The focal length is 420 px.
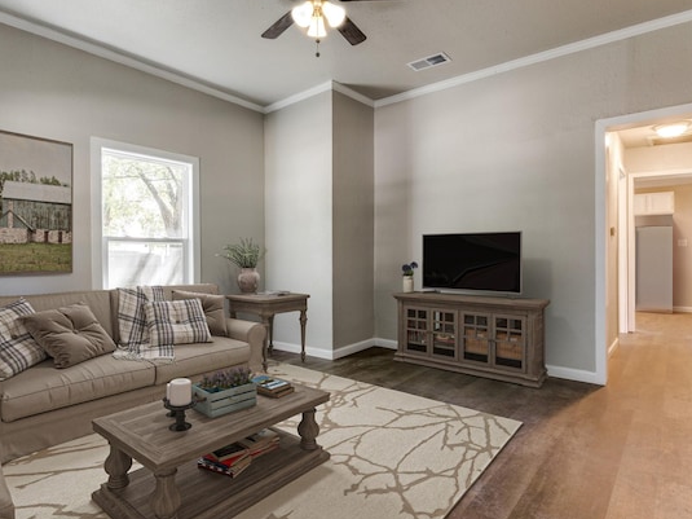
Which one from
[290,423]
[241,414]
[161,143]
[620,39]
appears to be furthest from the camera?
[161,143]

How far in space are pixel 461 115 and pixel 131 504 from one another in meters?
4.35

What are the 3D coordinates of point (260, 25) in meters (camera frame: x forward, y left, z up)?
(3.46, 0.70, 1.92)

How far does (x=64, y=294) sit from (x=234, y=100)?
290 cm

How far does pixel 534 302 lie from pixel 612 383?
102 centimetres

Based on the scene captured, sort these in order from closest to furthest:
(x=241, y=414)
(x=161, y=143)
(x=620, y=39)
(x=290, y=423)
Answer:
(x=241, y=414) → (x=290, y=423) → (x=620, y=39) → (x=161, y=143)

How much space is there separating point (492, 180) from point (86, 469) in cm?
405

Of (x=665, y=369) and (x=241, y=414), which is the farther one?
(x=665, y=369)

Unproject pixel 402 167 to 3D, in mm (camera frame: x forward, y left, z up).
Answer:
(5001, -681, 1097)

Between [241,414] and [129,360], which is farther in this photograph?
[129,360]

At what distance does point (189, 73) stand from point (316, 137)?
145 cm

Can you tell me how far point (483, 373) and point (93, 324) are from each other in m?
3.30

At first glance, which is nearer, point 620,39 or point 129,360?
point 129,360

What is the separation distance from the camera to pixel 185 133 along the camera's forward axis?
4.51 meters

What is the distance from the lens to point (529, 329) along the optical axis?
361 cm

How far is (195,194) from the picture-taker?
461cm

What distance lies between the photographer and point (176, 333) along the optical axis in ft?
11.2

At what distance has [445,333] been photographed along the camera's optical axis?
4192mm

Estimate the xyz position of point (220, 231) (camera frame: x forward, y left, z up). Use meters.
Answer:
(4.86, 1.45, 0.33)

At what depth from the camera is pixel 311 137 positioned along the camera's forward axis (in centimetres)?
486

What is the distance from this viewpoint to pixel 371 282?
5.24 m

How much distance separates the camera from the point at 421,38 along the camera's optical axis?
3.66 meters

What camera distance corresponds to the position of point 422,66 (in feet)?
13.9
